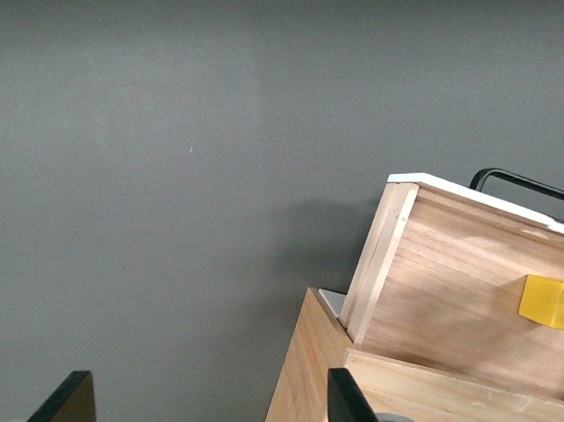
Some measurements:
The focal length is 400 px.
1. sideways offset the yellow block vs gripper
A rough figure will do.
right 35 centimeters
2. With depth held fixed, what translation aligns the gripper with the black handle? A rough figure will do.
right 29 centimeters and up 11 centimeters
3. how much further forward from the fingertips to the black handle
A rough figure will do.
approximately 26 centimeters
4. Is the gripper going to be short of the yellow block even after moving 40 centimeters in the direction it points? Return a boolean.
false
